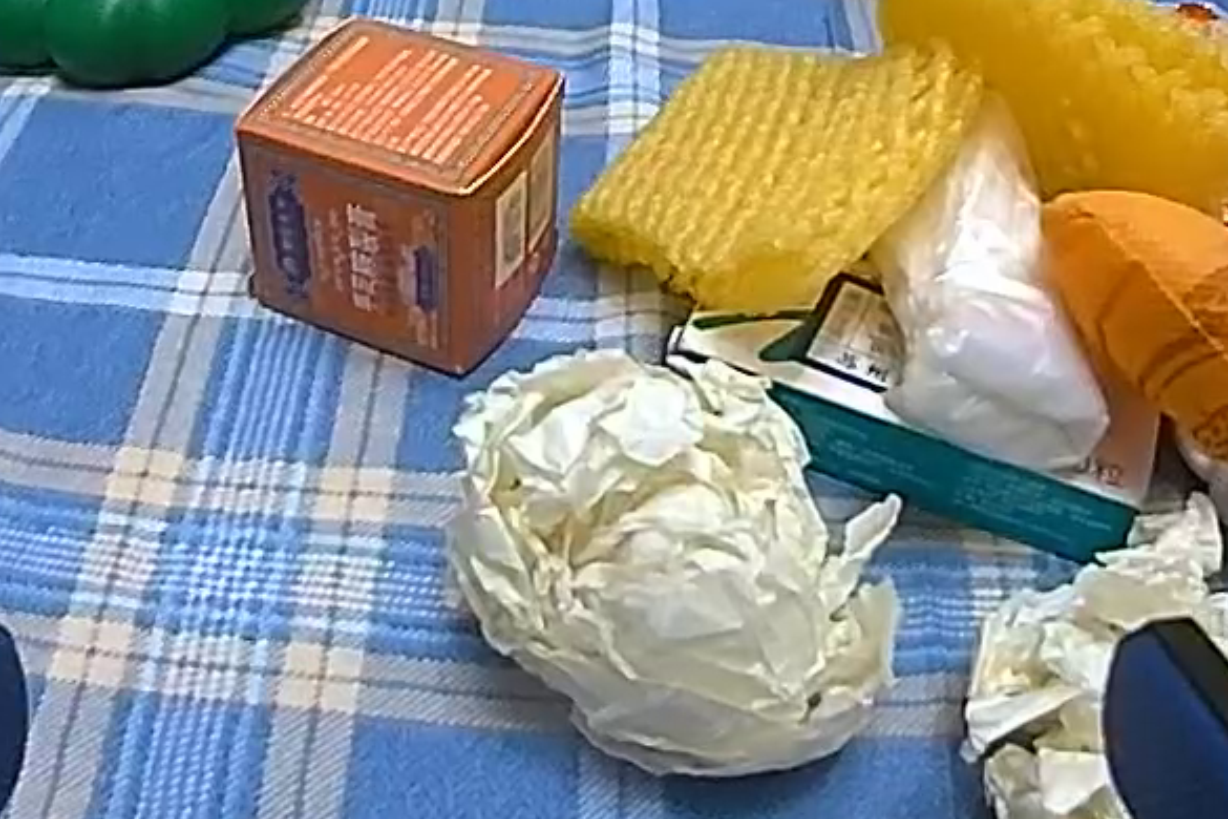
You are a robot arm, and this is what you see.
Query: Relative to the green flower-shaped container near (89, 5), is the camera's pointing error a leftward one?
Result: No
Query: Suppose the orange box near (404, 158) gets bumped leftward in the photo. Does that move it toward the centre?
Result: No
Query: Which side of the orange box near (404, 158) do I nudge, left or right, so it ends up farther from the middle of the image?
Result: Right
